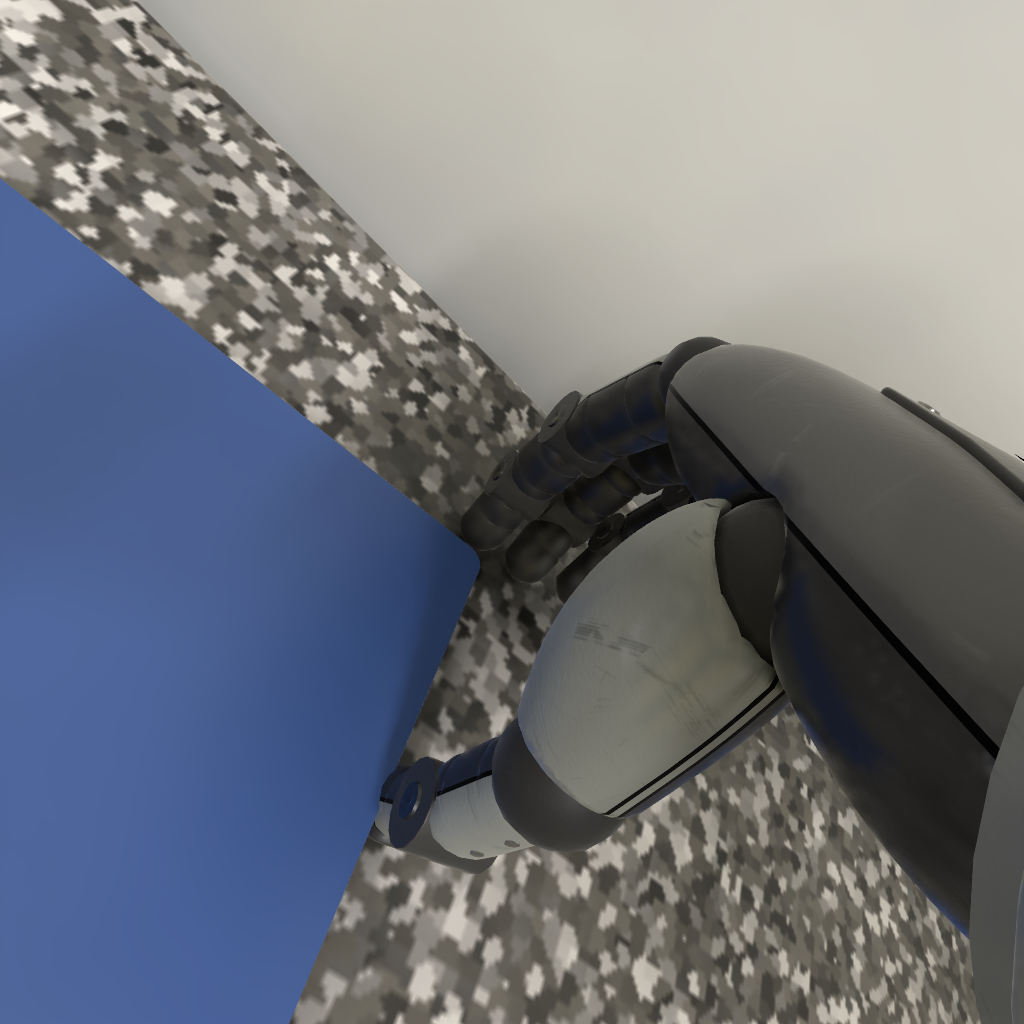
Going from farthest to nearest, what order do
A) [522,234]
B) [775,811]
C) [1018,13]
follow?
[522,234], [775,811], [1018,13]

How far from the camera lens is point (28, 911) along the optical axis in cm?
9.2

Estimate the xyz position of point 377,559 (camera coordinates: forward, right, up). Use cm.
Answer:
(14.7, -2.7, -0.9)

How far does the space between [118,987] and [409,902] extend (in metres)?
0.052

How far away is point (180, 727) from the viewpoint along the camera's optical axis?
112mm

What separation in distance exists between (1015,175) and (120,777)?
24.2cm

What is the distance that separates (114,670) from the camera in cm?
10.9

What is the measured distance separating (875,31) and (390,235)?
159mm

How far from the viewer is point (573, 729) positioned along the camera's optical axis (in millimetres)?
84

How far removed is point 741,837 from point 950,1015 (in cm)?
10.1

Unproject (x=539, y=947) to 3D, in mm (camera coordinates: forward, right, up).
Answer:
(148, 5, -87)

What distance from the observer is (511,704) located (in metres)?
0.168

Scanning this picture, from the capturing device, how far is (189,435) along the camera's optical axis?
0.132 metres

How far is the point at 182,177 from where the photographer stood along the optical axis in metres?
0.170

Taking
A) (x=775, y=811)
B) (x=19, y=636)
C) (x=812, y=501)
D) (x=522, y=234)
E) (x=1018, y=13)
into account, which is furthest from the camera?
(x=522, y=234)

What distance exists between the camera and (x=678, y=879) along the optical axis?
0.586 feet

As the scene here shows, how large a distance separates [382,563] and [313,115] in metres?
0.178

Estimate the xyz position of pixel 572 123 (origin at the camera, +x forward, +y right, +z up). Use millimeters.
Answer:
(222, 18, 116)

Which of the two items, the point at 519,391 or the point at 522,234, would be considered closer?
the point at 519,391

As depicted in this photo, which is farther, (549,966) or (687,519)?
(549,966)

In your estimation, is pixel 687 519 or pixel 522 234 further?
pixel 522 234

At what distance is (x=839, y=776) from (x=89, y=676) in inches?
3.89

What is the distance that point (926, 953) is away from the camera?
23.1cm
